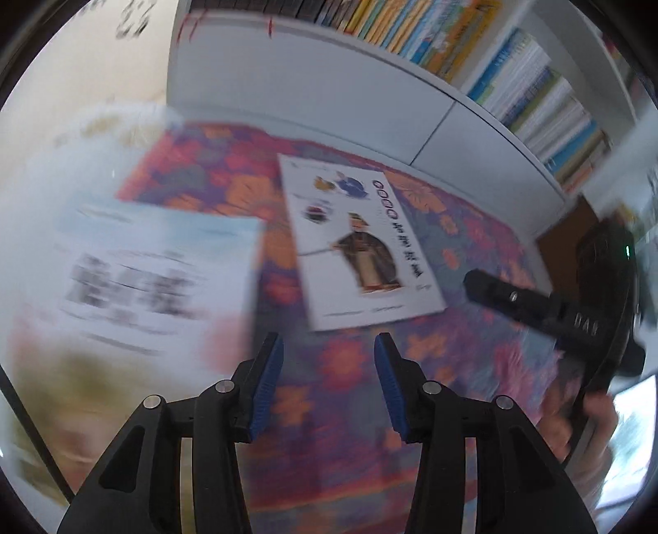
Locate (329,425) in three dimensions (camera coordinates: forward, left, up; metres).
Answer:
(0.169, -0.002, -0.117)

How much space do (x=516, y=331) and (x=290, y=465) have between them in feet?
1.24

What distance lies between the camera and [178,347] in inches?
4.28

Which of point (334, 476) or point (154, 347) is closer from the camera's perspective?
point (154, 347)

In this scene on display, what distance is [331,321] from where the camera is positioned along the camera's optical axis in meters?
0.21

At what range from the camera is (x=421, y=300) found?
265 mm

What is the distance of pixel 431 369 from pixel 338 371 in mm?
104

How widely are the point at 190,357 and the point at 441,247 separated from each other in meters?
0.34

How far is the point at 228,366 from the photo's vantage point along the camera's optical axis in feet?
0.37

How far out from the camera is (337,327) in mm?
214

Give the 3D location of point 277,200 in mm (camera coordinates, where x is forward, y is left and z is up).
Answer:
(262, 53, 80)

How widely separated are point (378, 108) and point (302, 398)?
1.428 ft

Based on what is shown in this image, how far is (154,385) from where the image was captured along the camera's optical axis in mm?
94

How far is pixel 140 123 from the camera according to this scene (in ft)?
0.91

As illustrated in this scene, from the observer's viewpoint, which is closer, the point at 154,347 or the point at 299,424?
the point at 154,347

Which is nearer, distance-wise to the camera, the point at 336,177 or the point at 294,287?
the point at 294,287

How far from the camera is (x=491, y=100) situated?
0.34 meters
